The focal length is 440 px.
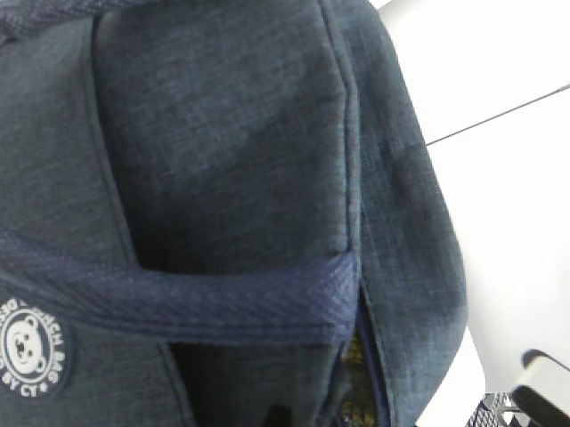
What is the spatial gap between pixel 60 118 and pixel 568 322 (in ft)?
2.492

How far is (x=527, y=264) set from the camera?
701 mm

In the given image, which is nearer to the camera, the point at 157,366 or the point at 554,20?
the point at 157,366

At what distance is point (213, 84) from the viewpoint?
126 millimetres

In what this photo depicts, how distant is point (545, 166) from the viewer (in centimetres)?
66.9

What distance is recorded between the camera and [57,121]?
0.143 meters

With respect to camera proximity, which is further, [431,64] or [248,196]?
[431,64]

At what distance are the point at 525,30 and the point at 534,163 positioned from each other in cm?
19.9

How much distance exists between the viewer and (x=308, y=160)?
11.9cm

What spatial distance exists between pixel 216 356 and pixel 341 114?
80 mm

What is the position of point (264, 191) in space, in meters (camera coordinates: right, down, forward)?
(-0.006, -0.002, 0.124)

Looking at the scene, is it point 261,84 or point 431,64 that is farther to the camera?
point 431,64

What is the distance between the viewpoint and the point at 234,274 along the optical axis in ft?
0.419

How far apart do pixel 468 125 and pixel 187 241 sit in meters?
0.694

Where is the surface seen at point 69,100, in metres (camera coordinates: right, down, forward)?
(-0.069, -0.032, 0.142)

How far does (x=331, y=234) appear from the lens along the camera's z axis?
0.117 metres

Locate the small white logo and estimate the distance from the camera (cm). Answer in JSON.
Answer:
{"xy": [32, 351], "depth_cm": 14.3}

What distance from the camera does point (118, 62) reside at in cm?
13.8
